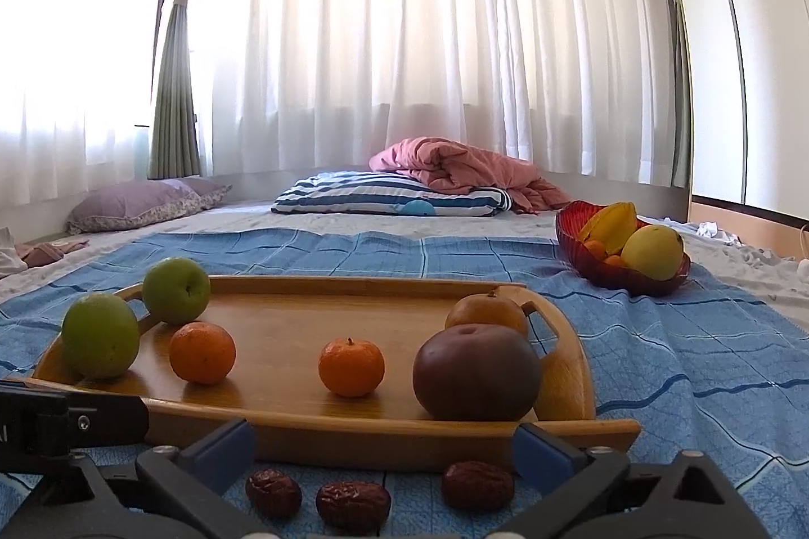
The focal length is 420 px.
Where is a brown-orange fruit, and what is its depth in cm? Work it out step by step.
Pixel: (490, 307)
Opposite edges: (452, 307), (524, 315)
Size in pixels = sqrt((524 - 452)^2 + (315 - 307)^2) = 72 px
Actual size ≈ 4.5 cm
Distance from the camera = focal length * actual size / size in pixels = 420 * 4.5 / 72 = 26.2 cm
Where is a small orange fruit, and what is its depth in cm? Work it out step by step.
Pixel: (350, 365)
Opposite edges: (318, 367), (384, 367)
Size in pixels = 384 - 318 = 66 px
Actual size ≈ 3.6 cm
Distance from the camera = focal length * actual size / size in pixels = 420 * 3.6 / 66 = 22.9 cm
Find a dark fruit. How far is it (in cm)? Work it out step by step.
Pixel: (472, 371)
Opposite edges: (413, 372), (540, 372)
Size in pixels = 540 - 413 = 127 px
Actual size ≈ 6.3 cm
Distance from the camera = focal length * actual size / size in pixels = 420 * 6.3 / 127 = 20.8 cm
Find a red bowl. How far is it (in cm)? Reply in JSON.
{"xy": [575, 216], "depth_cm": 58.1}
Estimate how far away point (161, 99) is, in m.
1.41
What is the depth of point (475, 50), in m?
1.47
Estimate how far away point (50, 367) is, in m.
0.22
